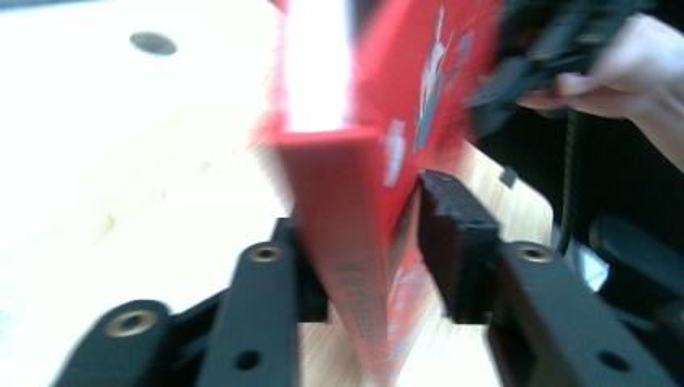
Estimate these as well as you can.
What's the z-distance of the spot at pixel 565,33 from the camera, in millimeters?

Approximately 175 mm.

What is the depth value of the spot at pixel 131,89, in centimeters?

Approximately 33.6 cm.

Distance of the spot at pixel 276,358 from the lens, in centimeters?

Approximately 5.1 cm.

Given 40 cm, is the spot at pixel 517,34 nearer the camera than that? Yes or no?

Yes.

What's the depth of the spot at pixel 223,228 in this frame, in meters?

Approximately 0.282 m.

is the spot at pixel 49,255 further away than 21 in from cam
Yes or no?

No.

